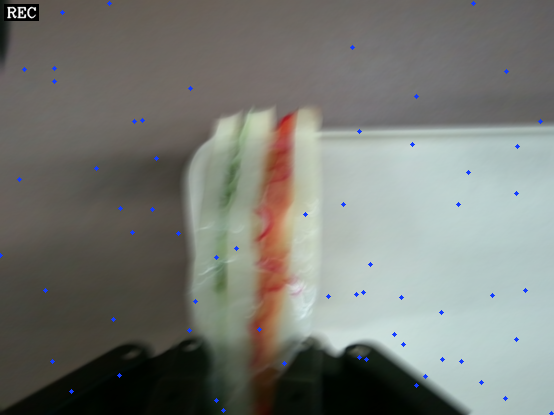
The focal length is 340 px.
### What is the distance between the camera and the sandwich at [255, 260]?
The camera is 0.12m from the sandwich at [255, 260].

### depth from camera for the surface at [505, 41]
About 0.20m from the camera.

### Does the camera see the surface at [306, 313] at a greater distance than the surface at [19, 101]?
no

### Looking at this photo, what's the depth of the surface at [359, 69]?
It's about 0.21m away.

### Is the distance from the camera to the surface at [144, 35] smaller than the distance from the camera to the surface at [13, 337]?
yes

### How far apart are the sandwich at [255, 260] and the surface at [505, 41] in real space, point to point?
Roughly 0.20m in a straight line.

